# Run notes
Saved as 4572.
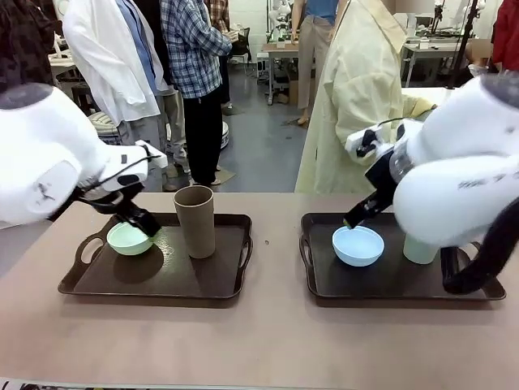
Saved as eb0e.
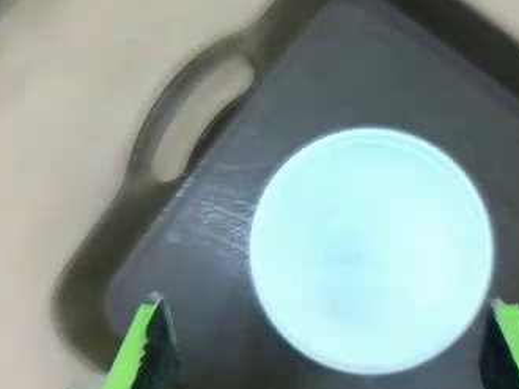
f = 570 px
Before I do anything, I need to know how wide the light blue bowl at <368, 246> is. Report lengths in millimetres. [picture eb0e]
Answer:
Around 116 mm.
